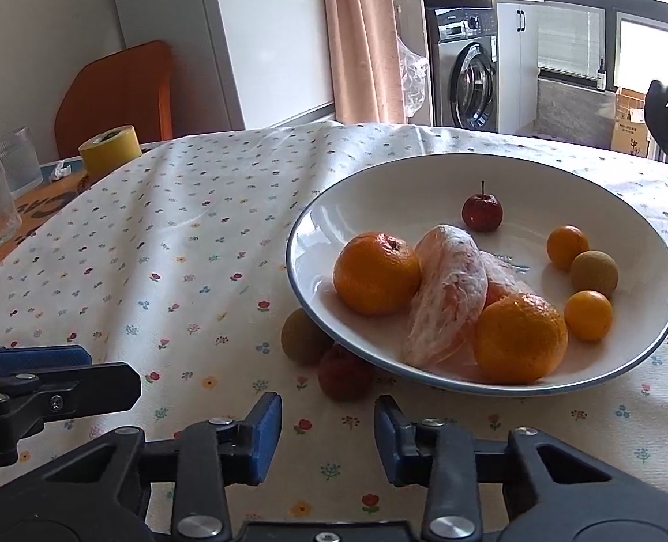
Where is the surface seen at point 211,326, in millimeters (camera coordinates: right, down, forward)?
(-69, 31, 236)

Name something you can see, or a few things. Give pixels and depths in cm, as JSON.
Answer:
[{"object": "table", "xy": [210, 220], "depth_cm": 34.3}, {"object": "small red apple", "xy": [481, 212], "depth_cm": 26.4}, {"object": "bowl", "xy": [600, 194], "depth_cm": 23.8}]

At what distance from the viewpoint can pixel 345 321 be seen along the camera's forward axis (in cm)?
19.7

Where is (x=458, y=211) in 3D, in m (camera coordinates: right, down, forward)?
(0.085, -0.041, 0.284)

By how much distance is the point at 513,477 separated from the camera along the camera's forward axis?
0.074 meters

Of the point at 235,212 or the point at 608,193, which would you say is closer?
the point at 608,193

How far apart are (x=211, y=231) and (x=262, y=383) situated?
165 millimetres

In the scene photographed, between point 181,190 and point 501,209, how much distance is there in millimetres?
296

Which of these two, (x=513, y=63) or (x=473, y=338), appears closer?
(x=473, y=338)

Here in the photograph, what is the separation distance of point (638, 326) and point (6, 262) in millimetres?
498

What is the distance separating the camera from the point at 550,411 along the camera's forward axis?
16.5cm

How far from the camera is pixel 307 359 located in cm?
20.4

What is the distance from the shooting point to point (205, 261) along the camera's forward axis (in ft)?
0.970

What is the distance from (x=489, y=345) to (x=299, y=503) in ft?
0.313

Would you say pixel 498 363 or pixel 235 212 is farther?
pixel 235 212

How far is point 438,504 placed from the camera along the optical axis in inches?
2.37

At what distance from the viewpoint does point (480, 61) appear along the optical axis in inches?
67.59

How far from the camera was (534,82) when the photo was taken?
2.295 meters
